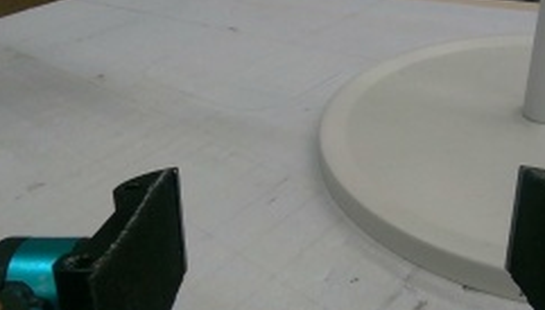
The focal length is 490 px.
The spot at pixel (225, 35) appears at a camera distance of 0.422 m.
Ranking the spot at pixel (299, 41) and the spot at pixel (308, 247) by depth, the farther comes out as the spot at pixel (299, 41).
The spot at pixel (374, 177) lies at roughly 0.198 m from the camera.
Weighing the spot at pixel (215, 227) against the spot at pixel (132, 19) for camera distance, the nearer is the spot at pixel (215, 227).
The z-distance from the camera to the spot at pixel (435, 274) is 0.165 m.
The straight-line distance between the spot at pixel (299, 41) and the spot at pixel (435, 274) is 0.255 m.
